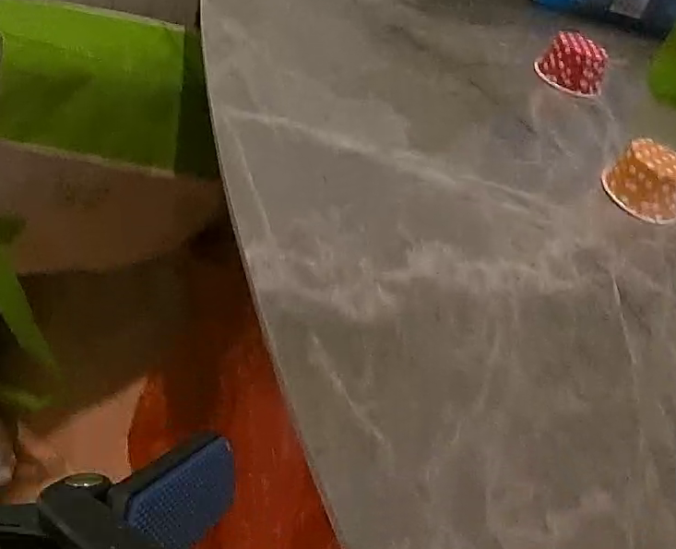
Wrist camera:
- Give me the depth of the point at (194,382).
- 53.7 centimeters.
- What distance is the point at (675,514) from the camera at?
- 21.1 centimeters.
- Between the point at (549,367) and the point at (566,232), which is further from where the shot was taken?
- The point at (566,232).
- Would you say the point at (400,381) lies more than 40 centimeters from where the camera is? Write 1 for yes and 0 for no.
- 0
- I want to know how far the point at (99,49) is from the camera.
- 39.7 centimeters.
